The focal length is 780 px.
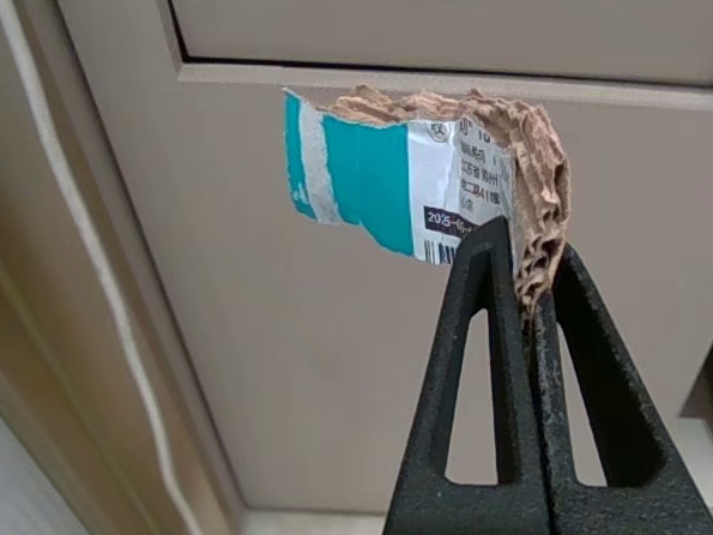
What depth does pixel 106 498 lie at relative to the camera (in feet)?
2.209

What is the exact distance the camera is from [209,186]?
19.77 inches

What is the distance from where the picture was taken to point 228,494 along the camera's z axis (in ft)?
2.516

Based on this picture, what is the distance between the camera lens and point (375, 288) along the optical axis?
560mm

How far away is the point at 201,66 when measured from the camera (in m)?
0.444

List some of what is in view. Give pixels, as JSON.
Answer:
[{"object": "torn teal-and-white cardboard scrap", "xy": [411, 178]}]

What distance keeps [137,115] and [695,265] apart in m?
0.366

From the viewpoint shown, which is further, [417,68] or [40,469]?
[40,469]

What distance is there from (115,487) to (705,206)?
1.727 ft

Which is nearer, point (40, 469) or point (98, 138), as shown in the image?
point (98, 138)

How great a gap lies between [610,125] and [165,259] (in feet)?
1.023

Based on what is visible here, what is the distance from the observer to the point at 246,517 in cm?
85.7

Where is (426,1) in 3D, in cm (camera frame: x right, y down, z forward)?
(3.7, -13.7, 40.3)

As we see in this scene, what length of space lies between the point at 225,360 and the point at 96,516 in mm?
172

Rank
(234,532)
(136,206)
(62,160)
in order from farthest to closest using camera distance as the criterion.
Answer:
(234,532) → (136,206) → (62,160)

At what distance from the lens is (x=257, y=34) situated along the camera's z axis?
0.432 m

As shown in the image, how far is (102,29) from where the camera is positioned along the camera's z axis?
1.403ft

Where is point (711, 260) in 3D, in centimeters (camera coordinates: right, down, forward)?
(23.9, -0.5, 50.1)
